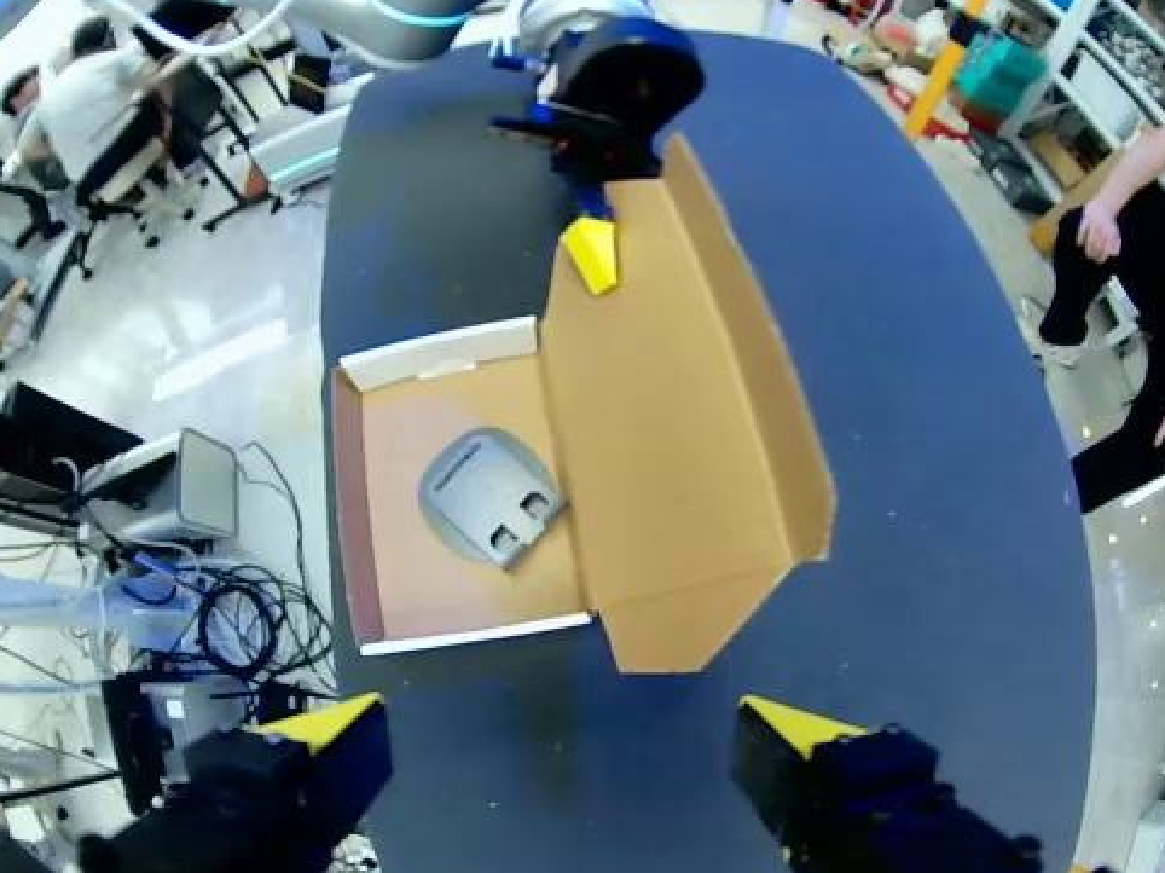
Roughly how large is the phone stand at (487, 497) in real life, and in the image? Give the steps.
Physical size ~ 8.1 cm
Edge pixels: (445, 540), (533, 453)
Size in the image = sqrt((533 - 445)**2 + (540 - 453)**2) = 124 px
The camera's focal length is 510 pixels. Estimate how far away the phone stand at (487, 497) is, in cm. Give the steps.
Distance = focal length * physical size / size in the image = 510 * 8.1 / 124 = 33.3 cm
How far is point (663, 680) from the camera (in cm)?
31.1
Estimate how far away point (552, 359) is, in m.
0.32
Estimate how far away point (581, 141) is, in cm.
23.4
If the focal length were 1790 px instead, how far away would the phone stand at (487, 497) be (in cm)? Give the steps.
Distance = focal length * physical size / size in the image = 1790 * 8.1 / 124 = 116.9 cm
